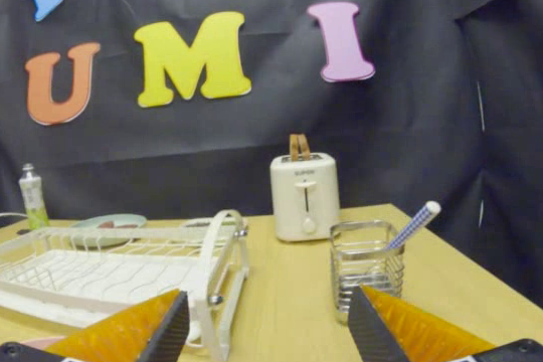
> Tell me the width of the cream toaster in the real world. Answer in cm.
11.8
